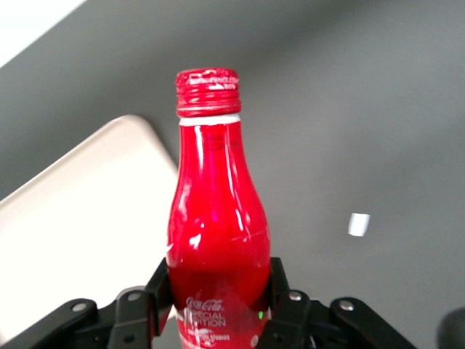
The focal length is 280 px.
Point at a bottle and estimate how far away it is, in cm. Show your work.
Location: (219, 234)
Edge pixels: (171, 208), (262, 208)
Size in pixels = 262 − 171 = 91 px
Physical size ≈ 4.1 cm
Depth = focal length × physical size / size in pixels = 280 × 4.1 / 91 = 12.6 cm
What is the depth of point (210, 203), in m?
0.117
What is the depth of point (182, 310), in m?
0.129
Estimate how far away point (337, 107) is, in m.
0.346
